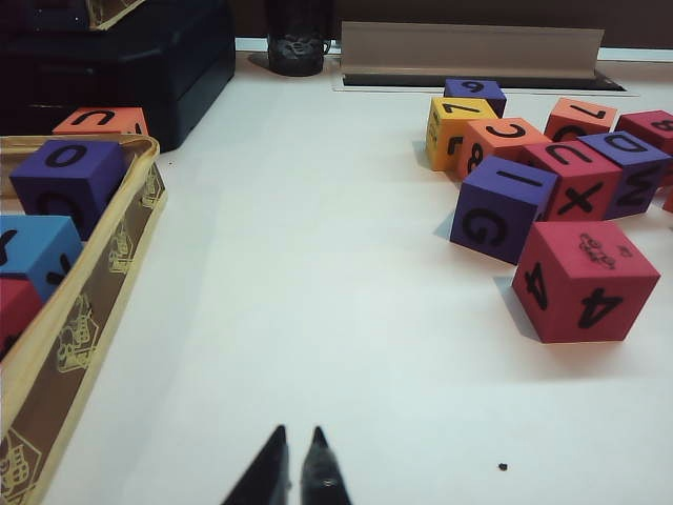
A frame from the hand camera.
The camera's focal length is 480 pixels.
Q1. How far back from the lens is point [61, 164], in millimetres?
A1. Close to 316 millimetres.

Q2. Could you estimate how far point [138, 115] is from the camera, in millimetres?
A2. It's 393 millimetres away.

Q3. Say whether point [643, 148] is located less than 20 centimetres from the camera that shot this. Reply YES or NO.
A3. NO

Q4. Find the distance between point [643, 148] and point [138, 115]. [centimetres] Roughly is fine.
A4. Just about 40 centimetres.

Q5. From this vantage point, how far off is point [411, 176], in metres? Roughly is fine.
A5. It's roughly 0.43 metres from the lens.

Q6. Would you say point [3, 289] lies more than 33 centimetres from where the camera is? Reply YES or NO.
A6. NO

